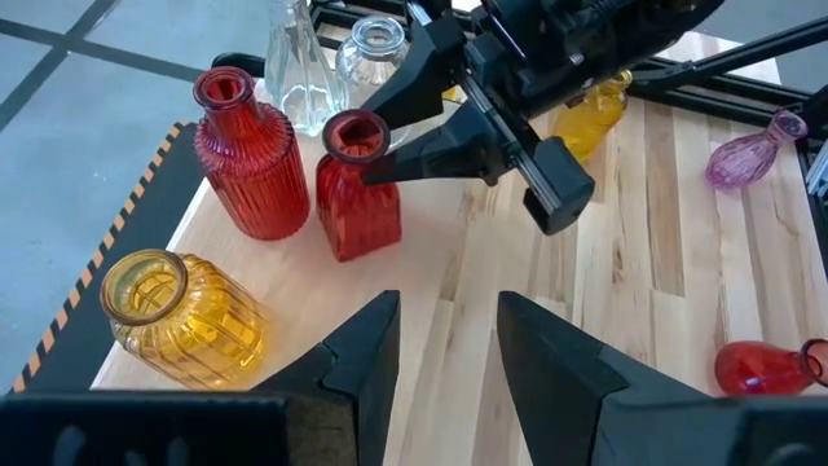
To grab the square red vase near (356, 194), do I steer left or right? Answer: left
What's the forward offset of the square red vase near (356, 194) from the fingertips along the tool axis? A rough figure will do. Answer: around 0.15 m
